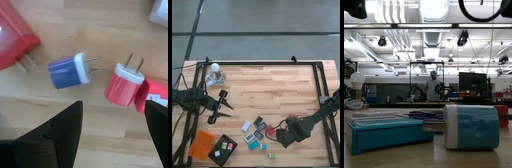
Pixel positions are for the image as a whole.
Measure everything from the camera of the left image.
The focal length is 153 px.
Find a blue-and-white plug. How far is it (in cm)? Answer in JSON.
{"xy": [67, 70], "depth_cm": 14.3}
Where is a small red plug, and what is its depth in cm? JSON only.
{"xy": [124, 86], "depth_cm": 14.8}
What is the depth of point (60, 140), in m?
0.06
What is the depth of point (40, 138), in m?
0.06
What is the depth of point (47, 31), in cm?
16.0
